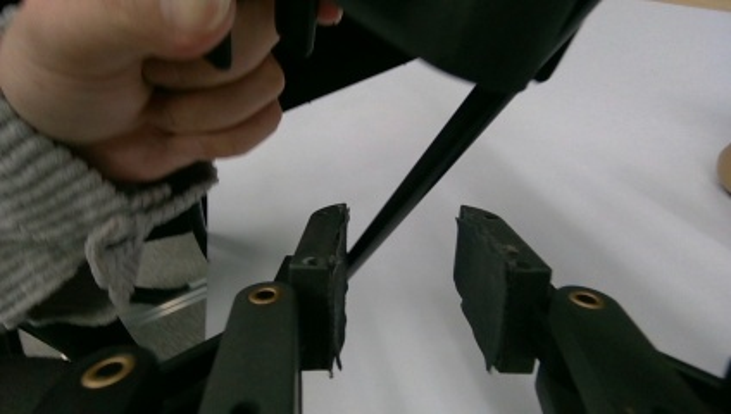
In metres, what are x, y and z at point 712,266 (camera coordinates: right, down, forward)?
(0.166, 0.029, 0.178)

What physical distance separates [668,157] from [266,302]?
0.27 m

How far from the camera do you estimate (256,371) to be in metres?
0.05

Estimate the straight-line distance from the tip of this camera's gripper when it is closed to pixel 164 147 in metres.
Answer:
0.10

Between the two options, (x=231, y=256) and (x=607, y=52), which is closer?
(x=231, y=256)

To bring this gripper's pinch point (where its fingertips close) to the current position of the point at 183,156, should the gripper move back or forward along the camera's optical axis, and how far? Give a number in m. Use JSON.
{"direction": "forward", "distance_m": 0.042}

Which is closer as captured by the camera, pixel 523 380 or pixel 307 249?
pixel 307 249

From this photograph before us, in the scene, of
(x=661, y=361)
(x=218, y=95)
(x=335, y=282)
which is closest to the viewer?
(x=661, y=361)

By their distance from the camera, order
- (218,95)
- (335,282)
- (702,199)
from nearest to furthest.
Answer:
(335,282) → (218,95) → (702,199)

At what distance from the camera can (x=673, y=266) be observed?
18.3cm

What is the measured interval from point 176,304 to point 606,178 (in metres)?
1.27

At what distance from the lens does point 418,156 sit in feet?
1.02

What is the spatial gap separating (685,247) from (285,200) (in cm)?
26.4

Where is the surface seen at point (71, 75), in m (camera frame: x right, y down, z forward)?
(-0.087, -0.039, 0.111)

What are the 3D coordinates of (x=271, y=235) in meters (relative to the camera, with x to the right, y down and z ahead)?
(-0.072, 0.022, 0.290)

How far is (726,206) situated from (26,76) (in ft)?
1.02

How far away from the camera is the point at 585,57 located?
1.142 ft

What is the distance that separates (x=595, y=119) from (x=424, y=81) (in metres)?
0.18

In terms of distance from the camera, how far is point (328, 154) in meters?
0.35

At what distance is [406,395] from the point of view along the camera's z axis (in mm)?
176

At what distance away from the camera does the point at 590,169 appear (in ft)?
0.81

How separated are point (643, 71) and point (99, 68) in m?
0.37

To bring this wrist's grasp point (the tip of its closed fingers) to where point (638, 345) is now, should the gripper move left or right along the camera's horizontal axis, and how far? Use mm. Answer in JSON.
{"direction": "right", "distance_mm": 32}

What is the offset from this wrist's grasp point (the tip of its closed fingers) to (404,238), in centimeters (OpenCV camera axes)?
(1.7, 1.5, 13.6)

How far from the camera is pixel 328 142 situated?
36.8 centimetres

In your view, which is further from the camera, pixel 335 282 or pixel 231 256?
pixel 231 256

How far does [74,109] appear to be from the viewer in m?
0.12
